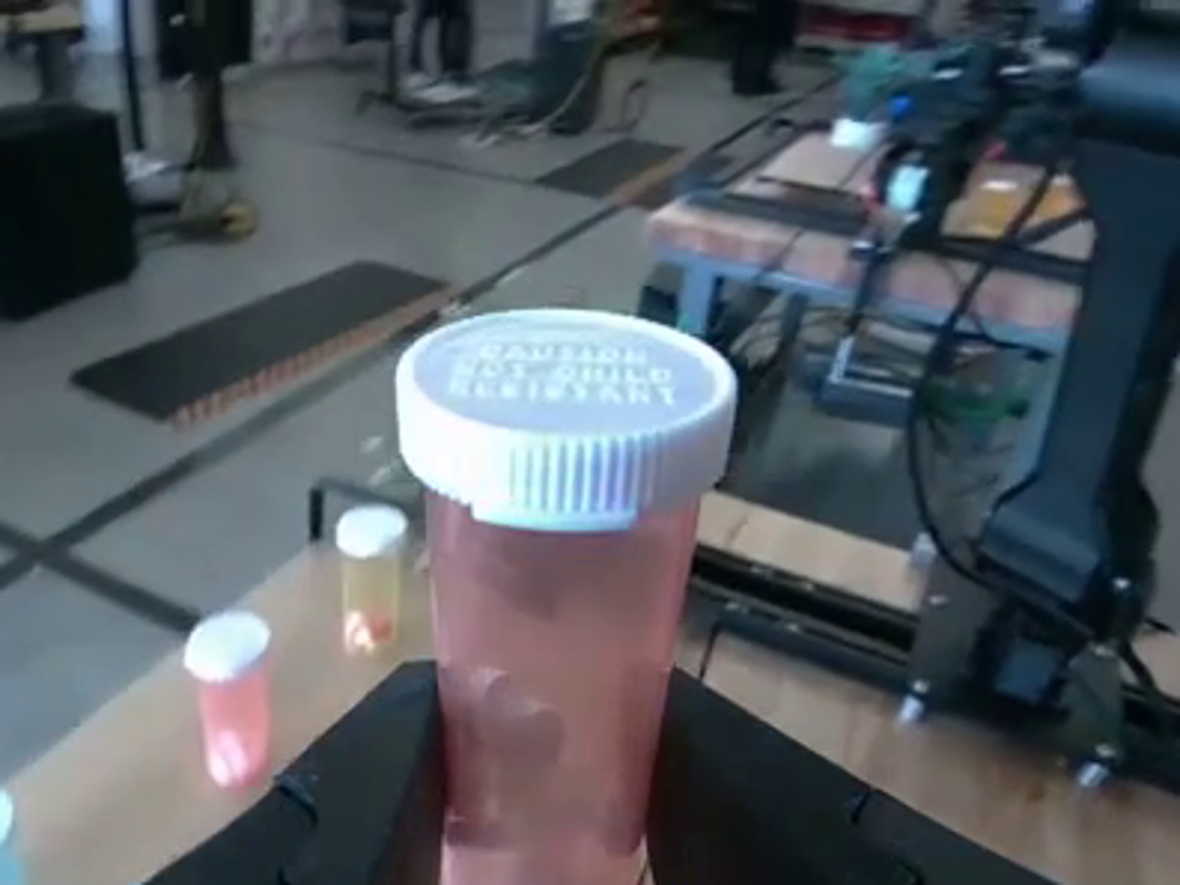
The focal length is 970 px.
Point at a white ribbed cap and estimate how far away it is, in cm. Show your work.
Location: (564, 403)
Edge pixels: (397, 420), (731, 420)
Size in the image = 731 - 397 = 334 px
True size ≈ 2.7 cm
Depth = focal length * true size / size in the image = 970 * 2.7 / 334 = 7.8 cm
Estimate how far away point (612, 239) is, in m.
4.079
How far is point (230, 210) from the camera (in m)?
3.839
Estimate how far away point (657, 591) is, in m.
0.083
